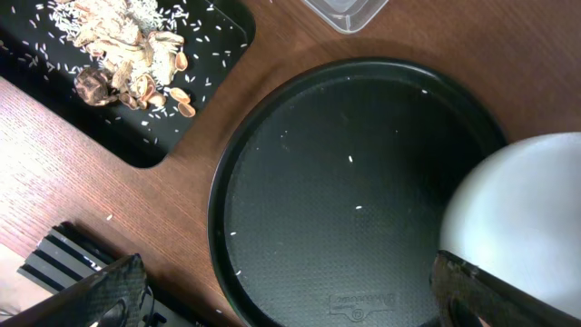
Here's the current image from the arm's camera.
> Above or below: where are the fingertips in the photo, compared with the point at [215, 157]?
Below.
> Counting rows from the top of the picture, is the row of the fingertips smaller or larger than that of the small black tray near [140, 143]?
Larger.
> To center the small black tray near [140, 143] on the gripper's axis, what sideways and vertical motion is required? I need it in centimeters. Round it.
Left by 16 centimeters, then down by 5 centimeters.
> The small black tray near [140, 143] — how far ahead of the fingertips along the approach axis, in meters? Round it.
0.22 meters.
